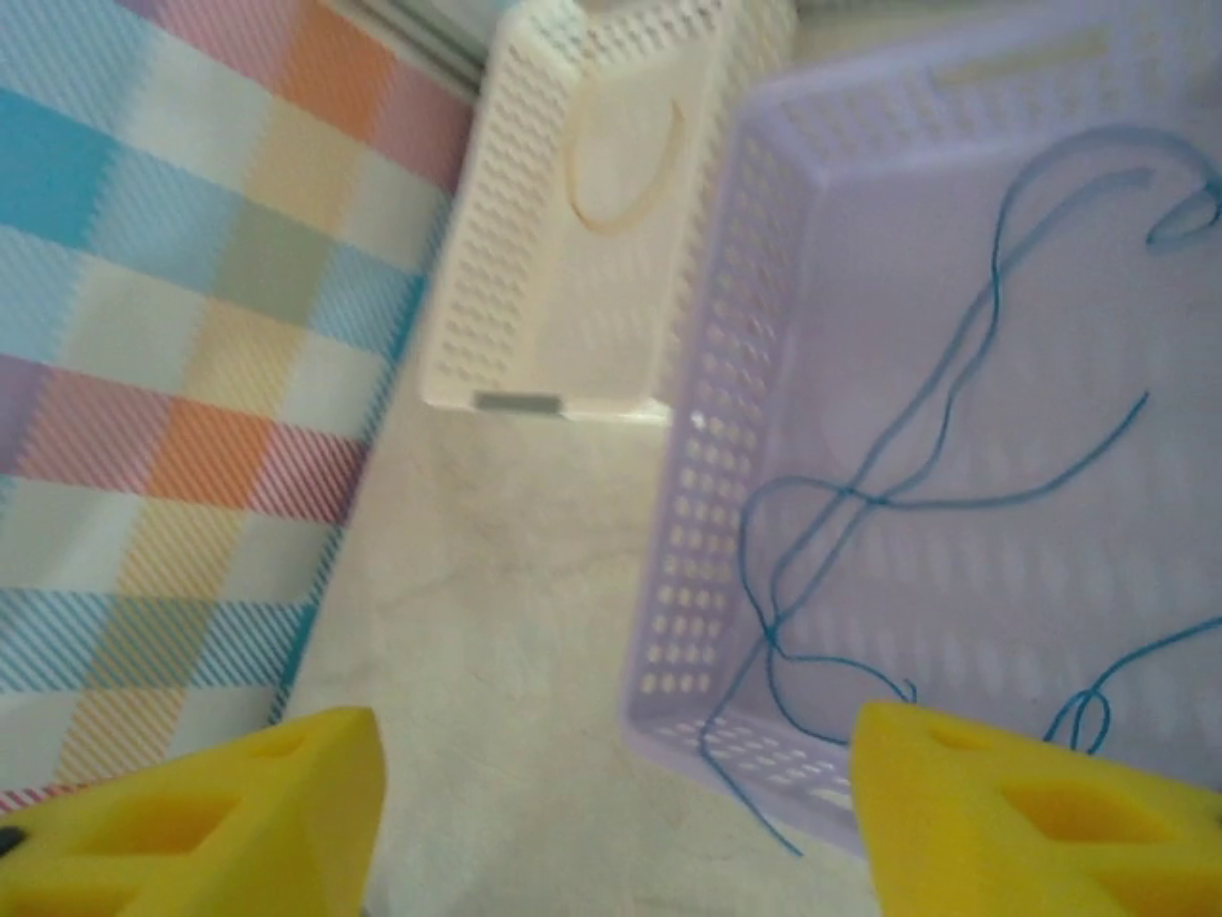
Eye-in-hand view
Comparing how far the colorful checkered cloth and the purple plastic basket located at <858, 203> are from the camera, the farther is the colorful checkered cloth.
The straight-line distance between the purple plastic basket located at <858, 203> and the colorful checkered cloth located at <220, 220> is 0.495m.
